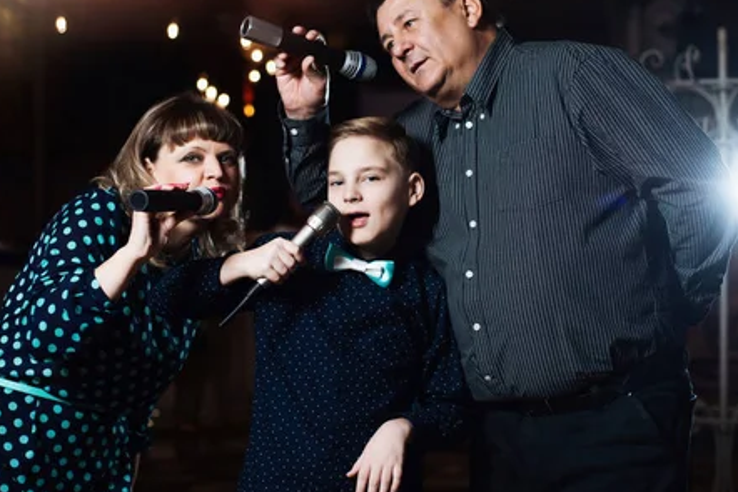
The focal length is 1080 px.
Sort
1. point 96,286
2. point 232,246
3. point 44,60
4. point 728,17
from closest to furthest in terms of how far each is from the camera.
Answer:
1. point 96,286
2. point 232,246
3. point 728,17
4. point 44,60

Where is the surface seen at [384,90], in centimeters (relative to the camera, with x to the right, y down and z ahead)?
(14, -135, 938)

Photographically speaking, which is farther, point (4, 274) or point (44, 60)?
point (44, 60)

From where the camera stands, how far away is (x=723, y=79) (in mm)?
3868

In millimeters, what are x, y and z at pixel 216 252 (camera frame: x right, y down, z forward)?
(-294, 13, 2076)

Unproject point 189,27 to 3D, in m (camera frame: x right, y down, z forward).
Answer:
(-1.40, -1.71, 8.40)

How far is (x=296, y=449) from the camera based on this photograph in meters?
1.76

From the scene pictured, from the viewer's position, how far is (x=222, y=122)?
1.96m

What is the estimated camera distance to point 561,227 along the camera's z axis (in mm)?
1802

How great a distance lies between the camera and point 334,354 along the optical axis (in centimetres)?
177

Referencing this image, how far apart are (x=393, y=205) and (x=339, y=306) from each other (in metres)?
0.20

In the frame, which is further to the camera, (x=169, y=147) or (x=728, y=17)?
(x=728, y=17)

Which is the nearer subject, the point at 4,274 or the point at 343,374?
the point at 343,374

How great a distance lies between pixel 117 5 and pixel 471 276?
649cm

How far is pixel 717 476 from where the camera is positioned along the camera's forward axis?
3924 mm

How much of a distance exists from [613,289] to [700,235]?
18cm

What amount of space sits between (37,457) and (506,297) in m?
0.82

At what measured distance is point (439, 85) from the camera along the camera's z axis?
6.26 feet

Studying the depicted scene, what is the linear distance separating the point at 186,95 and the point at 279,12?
6.14 meters

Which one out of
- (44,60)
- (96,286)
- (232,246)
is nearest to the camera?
(96,286)

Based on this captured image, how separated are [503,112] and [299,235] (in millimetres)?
445

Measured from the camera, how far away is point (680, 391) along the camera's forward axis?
189 centimetres

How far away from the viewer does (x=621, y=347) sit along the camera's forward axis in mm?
1805
